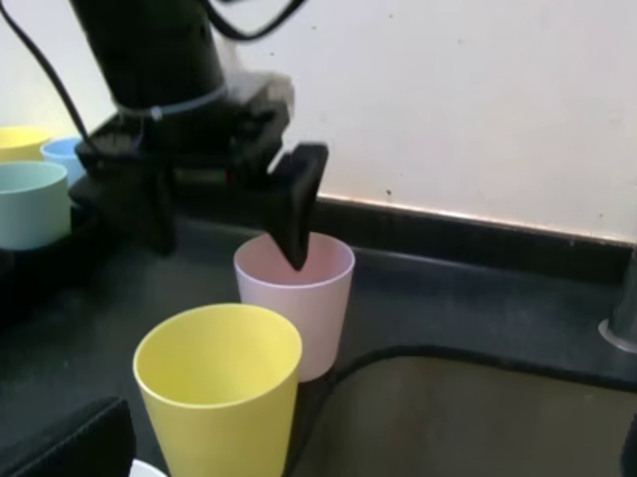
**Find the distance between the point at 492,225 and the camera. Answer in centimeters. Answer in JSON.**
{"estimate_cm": 46.2}

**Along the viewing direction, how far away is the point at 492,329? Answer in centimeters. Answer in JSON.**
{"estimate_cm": 38.2}

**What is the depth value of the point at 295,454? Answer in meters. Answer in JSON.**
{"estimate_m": 0.275}

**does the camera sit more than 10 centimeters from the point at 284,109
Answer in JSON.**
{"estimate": true}

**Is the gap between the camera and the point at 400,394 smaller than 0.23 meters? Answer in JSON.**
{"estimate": false}

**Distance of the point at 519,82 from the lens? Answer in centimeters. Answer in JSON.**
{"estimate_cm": 42.1}

